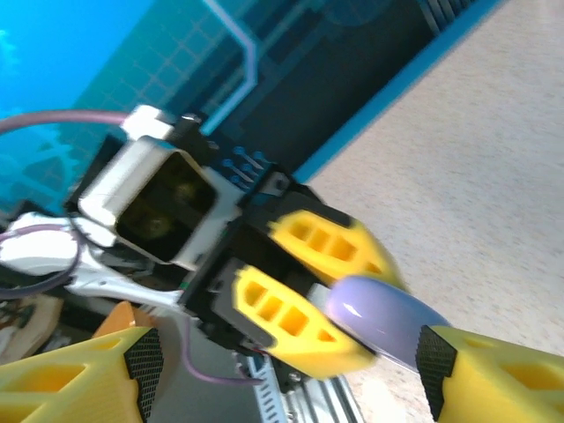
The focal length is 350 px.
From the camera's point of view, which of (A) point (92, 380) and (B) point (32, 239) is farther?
(B) point (32, 239)

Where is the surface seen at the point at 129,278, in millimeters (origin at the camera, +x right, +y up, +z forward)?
(-134, -55, 298)

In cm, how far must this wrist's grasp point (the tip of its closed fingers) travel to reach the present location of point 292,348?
4.2

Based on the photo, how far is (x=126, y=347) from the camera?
2.98 inches

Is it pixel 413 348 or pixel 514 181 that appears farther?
pixel 514 181

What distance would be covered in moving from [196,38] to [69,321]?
1.47 metres

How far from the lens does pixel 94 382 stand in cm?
6.3

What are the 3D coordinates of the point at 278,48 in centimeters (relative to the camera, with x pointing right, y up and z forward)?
(-0.8, 30.3, 62.6)

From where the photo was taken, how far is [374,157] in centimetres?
63.3

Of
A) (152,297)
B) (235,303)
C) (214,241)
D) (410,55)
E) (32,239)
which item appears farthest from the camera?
(410,55)

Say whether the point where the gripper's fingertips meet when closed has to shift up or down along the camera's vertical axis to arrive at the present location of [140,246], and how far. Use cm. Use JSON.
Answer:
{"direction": "up", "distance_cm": 2.2}

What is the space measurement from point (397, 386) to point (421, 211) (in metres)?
0.24

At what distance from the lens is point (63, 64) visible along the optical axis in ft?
1.79

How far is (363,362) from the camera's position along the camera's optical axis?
4.95 inches

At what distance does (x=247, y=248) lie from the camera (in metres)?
0.18

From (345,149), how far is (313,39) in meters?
0.21

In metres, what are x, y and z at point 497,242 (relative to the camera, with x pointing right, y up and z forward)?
(0.264, -0.034, 0.422)

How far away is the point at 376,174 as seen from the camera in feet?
2.00

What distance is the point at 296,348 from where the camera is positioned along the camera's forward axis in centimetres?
13.1

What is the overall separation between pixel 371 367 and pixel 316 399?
9.1cm

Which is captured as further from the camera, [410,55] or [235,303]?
[410,55]

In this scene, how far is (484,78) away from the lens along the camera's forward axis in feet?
1.83

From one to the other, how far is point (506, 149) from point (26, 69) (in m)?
0.73

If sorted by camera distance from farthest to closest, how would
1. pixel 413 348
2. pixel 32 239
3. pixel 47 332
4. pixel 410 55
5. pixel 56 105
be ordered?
pixel 47 332, pixel 410 55, pixel 56 105, pixel 32 239, pixel 413 348

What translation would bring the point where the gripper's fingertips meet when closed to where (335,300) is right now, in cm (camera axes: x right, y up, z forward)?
(1.7, 0.4, 3.2)

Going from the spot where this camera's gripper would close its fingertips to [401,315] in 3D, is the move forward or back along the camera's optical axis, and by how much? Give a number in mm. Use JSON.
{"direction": "forward", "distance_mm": 19}

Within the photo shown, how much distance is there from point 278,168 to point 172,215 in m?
0.07
